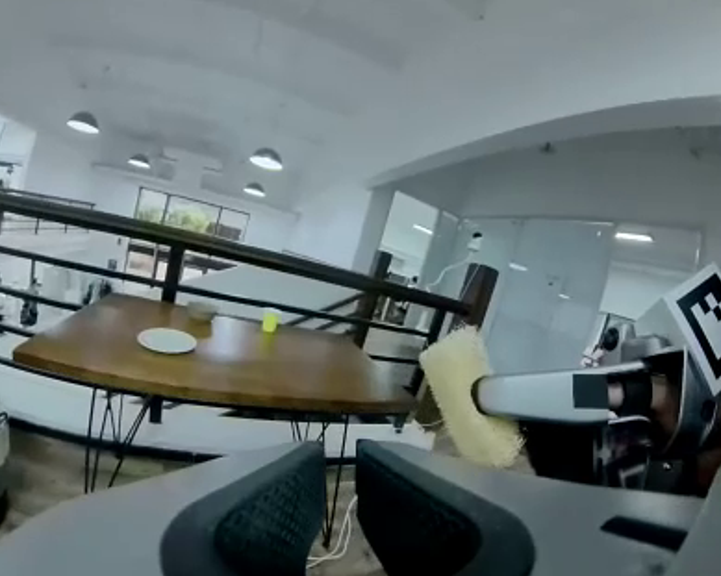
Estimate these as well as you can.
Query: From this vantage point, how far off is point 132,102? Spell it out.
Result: Three hundred twenty-nine centimetres
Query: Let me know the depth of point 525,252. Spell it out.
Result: Three hundred fifty-two centimetres
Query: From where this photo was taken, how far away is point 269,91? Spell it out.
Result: Three hundred fifty-two centimetres
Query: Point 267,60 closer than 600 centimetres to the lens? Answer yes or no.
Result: Yes
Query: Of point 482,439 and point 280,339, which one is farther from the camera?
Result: Point 280,339
